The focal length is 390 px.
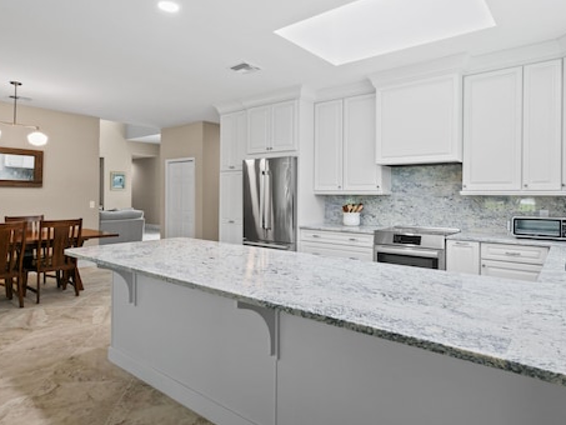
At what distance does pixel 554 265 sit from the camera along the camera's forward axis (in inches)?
84.5

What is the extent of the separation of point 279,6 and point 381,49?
1357 mm

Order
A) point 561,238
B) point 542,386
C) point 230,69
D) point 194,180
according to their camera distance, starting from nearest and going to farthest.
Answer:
point 542,386
point 561,238
point 230,69
point 194,180

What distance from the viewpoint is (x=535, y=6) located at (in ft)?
8.78

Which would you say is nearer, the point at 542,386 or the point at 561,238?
the point at 542,386

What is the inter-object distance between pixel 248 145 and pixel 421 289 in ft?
13.4

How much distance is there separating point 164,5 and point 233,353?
2.36 m

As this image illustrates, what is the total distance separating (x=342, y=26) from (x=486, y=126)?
1600mm

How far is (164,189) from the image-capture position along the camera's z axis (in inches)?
289

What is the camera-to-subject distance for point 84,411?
7.13 ft

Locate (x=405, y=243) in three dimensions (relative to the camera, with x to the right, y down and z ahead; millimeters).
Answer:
(1166, 291, 3678)

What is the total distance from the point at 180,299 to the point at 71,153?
17.3 ft

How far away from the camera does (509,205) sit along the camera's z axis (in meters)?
3.73

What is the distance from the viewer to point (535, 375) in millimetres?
741

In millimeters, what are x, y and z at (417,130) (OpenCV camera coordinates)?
(1355, -821, 3883)

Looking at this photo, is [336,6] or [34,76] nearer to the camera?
[336,6]

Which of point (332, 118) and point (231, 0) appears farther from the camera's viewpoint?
point (332, 118)

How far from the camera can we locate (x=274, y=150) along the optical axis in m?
4.89

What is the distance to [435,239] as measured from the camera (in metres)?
3.50

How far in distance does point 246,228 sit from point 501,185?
295 cm

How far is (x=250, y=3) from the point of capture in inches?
106

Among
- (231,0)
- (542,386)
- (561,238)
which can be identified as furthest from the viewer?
(561,238)

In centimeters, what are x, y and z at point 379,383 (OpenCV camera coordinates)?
(35, 62, 140)
